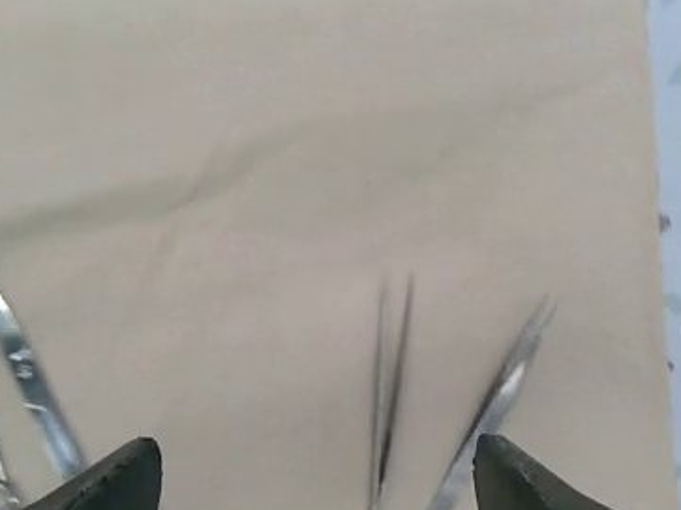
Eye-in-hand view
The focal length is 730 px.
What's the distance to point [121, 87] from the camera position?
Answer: 12.2 in, roughly.
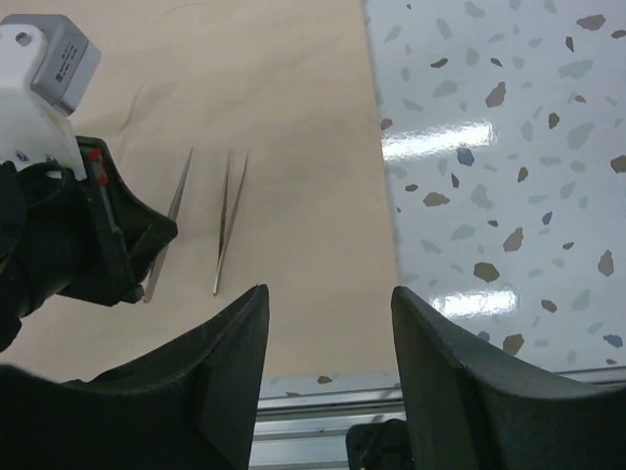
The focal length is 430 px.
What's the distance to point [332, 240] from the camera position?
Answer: 14.5 in, roughly.
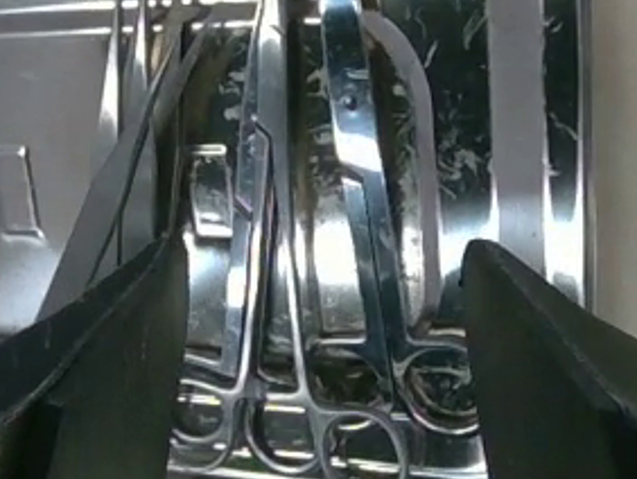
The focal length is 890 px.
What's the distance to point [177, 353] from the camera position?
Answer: 5.5 in, roughly.
